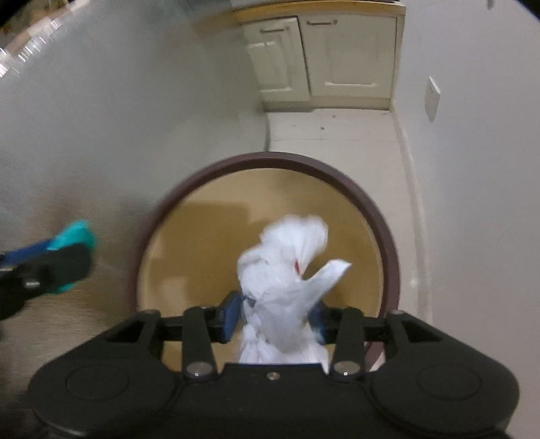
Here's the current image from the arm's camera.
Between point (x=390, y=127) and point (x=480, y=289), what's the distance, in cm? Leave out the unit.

78.9

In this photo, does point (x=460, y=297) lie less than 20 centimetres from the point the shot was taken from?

No

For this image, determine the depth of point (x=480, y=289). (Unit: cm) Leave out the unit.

31.6

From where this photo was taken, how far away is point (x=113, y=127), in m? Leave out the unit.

0.284

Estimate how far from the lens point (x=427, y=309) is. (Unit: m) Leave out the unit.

0.551

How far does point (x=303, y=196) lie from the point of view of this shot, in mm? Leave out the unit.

259

